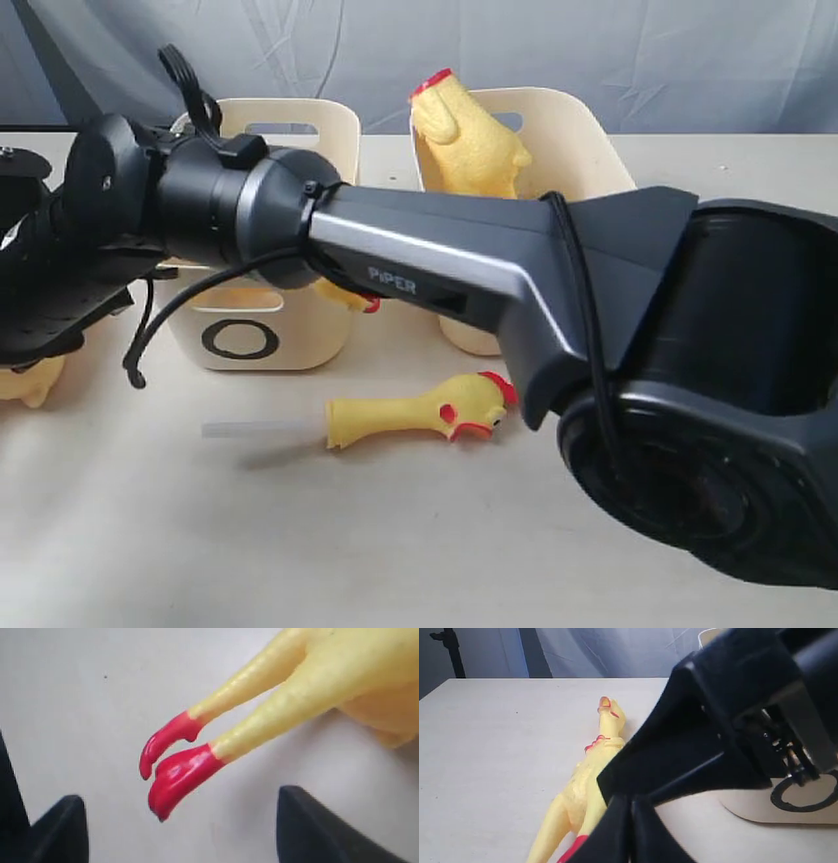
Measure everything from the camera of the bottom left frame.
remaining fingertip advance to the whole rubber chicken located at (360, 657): 0.05 meters
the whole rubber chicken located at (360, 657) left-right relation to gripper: right
